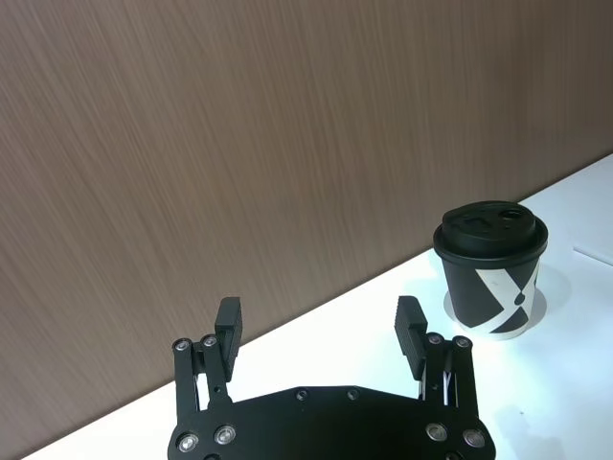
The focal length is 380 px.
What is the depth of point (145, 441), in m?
0.34
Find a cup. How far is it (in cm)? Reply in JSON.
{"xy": [490, 243], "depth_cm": 28.9}
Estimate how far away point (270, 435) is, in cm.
11.1
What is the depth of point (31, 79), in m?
0.28
